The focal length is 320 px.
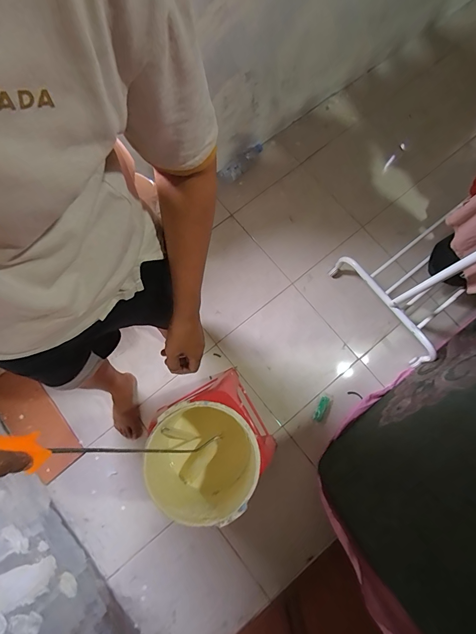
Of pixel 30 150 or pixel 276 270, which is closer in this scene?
pixel 30 150

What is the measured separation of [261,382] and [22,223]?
1.093 m

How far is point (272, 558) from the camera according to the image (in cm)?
108.8

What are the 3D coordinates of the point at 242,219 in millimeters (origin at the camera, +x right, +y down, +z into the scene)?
(18, -421, 1401)

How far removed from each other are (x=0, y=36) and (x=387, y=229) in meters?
1.461

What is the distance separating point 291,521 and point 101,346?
2.926 ft

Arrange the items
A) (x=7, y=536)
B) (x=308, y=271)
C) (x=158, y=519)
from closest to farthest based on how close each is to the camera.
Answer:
(x=7, y=536)
(x=158, y=519)
(x=308, y=271)

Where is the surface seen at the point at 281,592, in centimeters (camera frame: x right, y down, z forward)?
(13.9, 87.7, 103.2)

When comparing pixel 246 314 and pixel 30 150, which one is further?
pixel 246 314

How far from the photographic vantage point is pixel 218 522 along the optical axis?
0.573m

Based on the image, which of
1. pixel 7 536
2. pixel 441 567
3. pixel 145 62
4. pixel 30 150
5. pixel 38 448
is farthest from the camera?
pixel 7 536

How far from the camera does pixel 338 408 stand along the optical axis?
4.033 ft

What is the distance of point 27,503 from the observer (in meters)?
1.043

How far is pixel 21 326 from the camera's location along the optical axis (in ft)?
1.099

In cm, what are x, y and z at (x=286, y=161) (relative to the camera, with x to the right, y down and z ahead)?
(22.1, -70.9, 147.7)

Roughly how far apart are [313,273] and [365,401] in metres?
0.541

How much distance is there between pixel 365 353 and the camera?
128.6 cm

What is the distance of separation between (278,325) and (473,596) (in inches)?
35.82

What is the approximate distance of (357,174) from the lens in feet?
4.946

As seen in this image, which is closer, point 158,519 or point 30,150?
point 30,150

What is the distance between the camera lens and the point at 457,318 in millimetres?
1363

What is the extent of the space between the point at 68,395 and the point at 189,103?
3.902 ft

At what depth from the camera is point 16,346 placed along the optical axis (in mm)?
361
